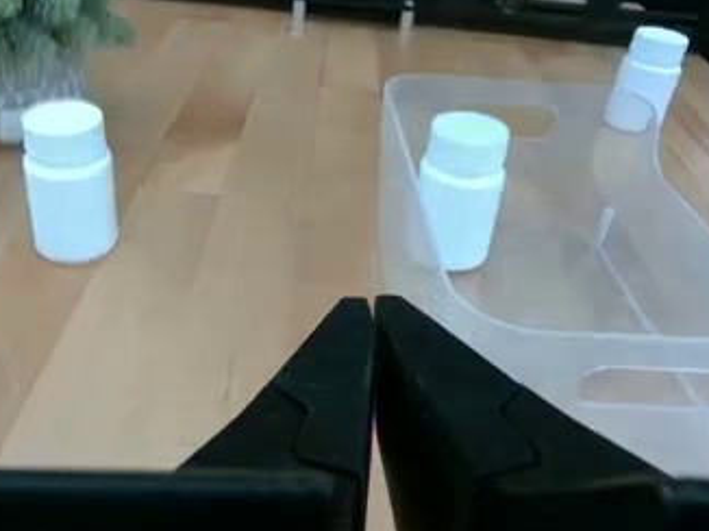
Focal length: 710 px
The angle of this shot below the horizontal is 36°.
